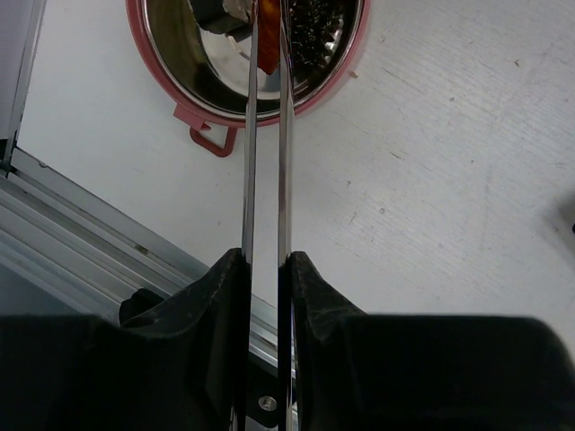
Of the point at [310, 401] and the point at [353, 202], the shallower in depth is the point at [310, 401].
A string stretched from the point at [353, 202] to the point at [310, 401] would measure 227 mm.
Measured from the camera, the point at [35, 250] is 386 mm away.
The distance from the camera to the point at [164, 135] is 303 mm.
